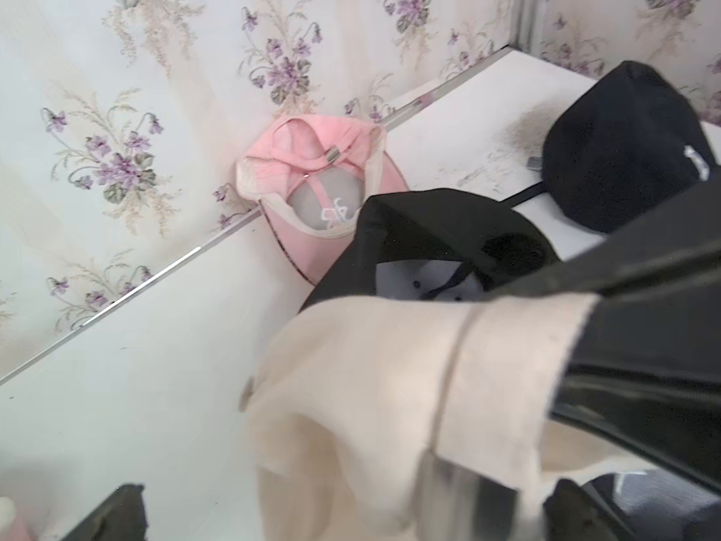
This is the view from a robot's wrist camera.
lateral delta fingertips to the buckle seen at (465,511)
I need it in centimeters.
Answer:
2.2cm to the right
